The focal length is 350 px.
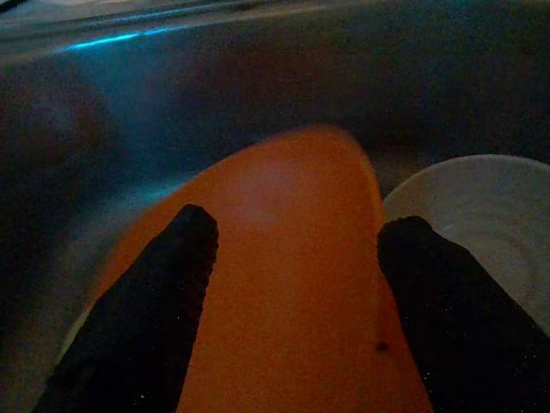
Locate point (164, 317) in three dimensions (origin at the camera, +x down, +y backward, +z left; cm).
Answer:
(2.2, -6.6, 2.1)

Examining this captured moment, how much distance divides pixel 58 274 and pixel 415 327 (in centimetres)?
31.5

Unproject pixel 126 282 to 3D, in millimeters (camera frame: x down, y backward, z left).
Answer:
(16, -69, 30)

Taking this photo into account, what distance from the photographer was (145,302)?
6.4 centimetres

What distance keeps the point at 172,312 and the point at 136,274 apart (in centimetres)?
1.1

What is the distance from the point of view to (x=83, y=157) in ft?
1.02

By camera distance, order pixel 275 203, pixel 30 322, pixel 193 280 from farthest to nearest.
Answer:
pixel 30 322
pixel 275 203
pixel 193 280

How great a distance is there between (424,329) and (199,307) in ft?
0.18

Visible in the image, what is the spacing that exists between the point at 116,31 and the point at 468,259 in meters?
0.31

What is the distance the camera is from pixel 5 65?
260mm

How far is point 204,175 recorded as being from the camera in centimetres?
26.0

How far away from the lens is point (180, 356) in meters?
0.07

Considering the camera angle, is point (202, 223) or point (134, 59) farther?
point (134, 59)

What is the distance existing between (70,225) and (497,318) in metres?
0.35

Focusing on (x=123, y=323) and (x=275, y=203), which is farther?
(x=275, y=203)

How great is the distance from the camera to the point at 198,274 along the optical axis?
0.09 metres

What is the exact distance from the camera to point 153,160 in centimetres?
33.4

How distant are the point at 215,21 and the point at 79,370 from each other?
0.923 feet

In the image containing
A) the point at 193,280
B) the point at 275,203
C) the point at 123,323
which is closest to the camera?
the point at 123,323

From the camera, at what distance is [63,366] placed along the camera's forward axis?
56 millimetres

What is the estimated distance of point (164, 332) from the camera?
6.5cm

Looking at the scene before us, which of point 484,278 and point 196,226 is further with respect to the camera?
point 196,226

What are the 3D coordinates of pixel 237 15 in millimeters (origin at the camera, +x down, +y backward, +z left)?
(-151, -278, 30)
